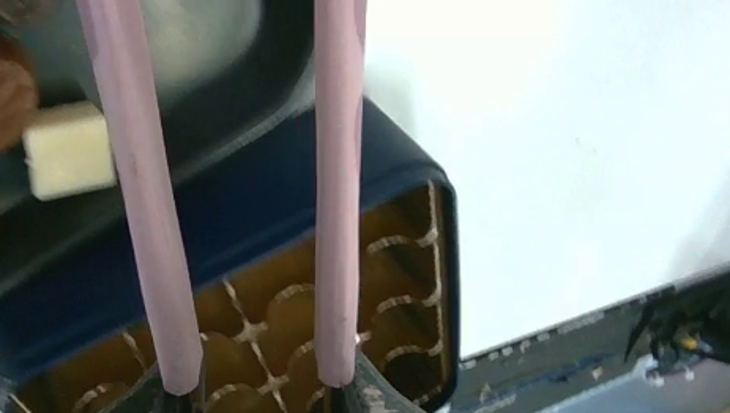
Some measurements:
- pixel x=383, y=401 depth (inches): 3.9
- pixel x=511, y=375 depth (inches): 21.2
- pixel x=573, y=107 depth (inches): 14.6
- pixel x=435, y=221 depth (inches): 11.0
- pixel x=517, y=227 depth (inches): 16.3
